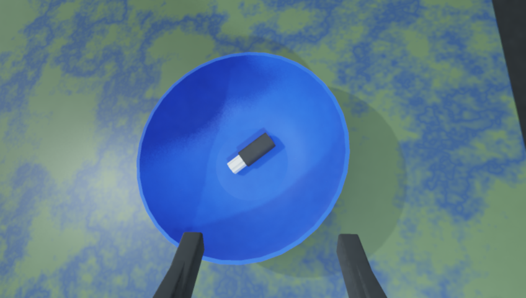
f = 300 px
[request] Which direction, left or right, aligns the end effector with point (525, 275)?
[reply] Right, judging by the image.
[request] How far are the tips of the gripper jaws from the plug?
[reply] About 18.6 centimetres.
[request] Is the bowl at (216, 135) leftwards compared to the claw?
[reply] yes
